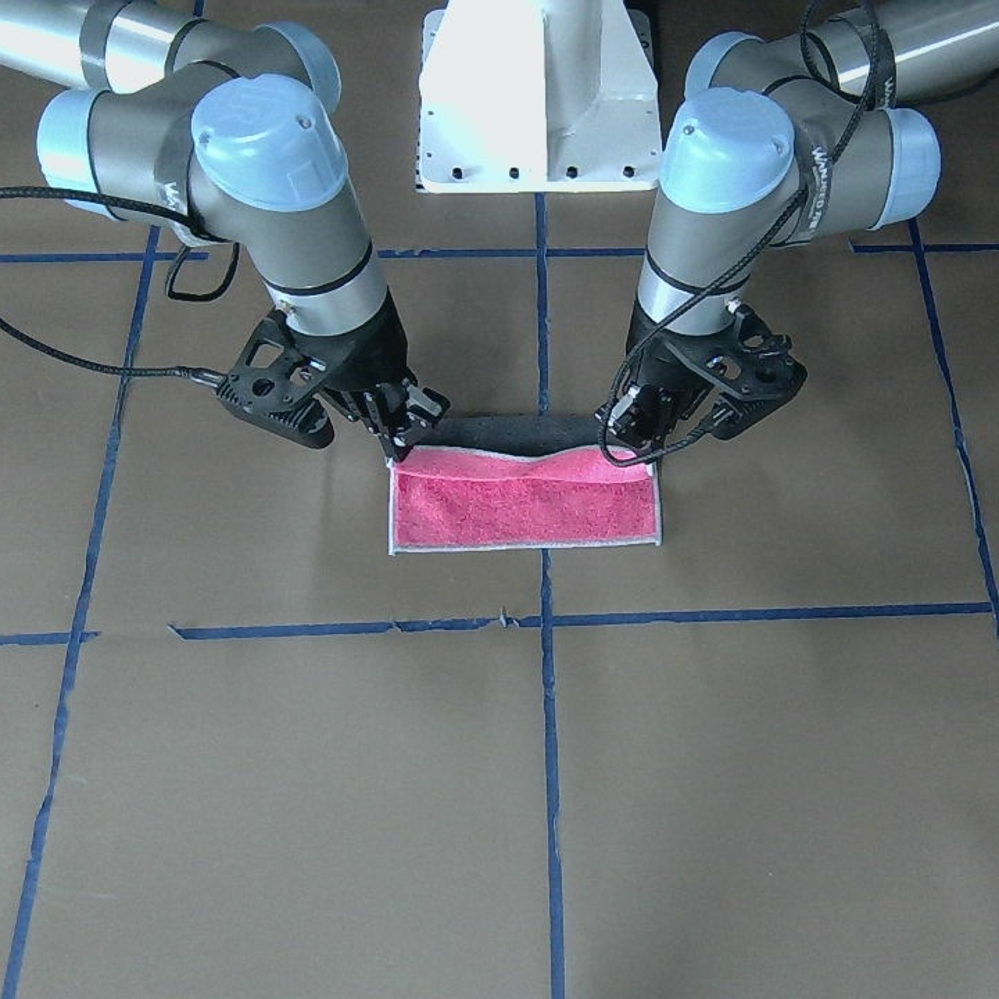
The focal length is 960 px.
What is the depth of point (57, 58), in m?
0.685
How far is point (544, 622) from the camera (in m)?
0.832
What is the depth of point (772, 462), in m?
0.911
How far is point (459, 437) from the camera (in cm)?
86.8
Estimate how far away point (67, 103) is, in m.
0.581
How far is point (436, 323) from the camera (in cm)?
95.6
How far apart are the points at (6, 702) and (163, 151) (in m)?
0.491
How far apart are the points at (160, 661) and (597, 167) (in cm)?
65.1
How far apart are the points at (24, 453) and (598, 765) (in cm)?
59.7
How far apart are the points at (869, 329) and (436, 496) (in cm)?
46.5
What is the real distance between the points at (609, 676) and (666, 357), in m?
0.283
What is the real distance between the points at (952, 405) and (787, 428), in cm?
16.9
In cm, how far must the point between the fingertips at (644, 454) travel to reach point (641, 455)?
2.0
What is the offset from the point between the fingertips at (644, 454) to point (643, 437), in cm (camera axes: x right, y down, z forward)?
-0.3, -1.0, -6.2
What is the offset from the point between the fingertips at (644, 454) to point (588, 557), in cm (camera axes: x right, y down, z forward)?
-4.9, 9.2, 0.8
